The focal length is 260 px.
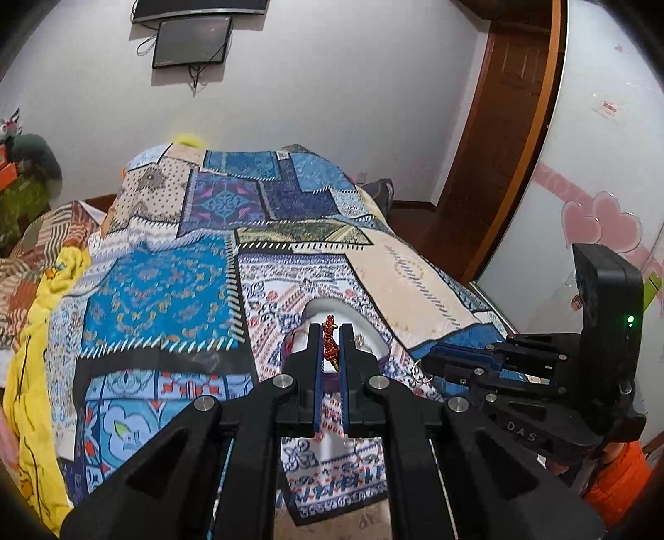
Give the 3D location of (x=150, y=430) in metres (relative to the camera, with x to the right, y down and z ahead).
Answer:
(-0.150, 0.134, 0.137)

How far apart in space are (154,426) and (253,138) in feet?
5.029

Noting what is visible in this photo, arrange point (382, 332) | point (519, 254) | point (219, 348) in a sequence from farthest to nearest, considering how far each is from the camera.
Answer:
point (519, 254)
point (382, 332)
point (219, 348)

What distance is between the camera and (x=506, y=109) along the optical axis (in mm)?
1329

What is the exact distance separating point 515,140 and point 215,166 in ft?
6.284

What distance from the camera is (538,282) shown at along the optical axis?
0.906 m

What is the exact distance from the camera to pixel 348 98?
4.535 ft

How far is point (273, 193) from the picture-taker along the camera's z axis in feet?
2.272

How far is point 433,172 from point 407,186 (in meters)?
0.310

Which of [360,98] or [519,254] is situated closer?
[519,254]

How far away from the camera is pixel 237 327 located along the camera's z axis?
0.852 ft

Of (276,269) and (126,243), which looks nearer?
(276,269)

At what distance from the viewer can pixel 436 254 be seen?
1.756m

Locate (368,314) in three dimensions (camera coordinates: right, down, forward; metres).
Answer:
(0.046, 0.060, 0.322)

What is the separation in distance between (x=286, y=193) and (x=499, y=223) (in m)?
1.031

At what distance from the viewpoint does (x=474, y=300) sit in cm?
41.6

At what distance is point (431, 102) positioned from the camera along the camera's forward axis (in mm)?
1591
